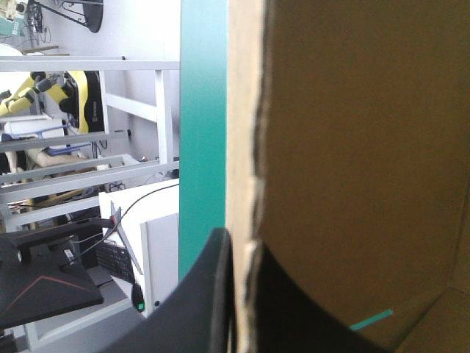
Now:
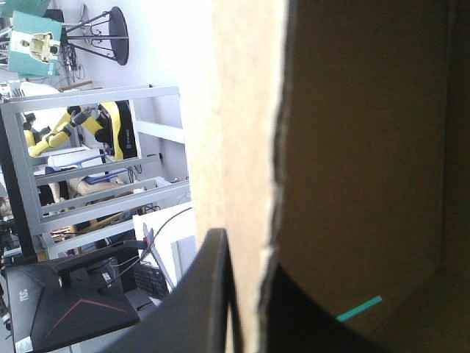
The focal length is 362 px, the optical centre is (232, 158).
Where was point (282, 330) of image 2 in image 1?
on the gripper
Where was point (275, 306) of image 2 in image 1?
on the gripper
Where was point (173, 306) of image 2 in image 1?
on the gripper
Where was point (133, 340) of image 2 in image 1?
on the gripper
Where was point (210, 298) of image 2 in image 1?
on the gripper
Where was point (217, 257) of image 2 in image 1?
on the gripper
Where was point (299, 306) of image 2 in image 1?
on the gripper
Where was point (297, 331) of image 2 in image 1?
on the gripper
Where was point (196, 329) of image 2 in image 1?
on the gripper
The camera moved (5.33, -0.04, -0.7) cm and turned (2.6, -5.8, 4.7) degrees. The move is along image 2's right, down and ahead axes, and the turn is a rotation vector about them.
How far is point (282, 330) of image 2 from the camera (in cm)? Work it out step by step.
Match in image 1: it moves with the camera, so can't triangulate
Depth ~ 6.4 cm
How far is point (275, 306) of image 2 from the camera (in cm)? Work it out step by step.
Match in image 1: it moves with the camera, so can't triangulate
Depth ~ 7.3 cm
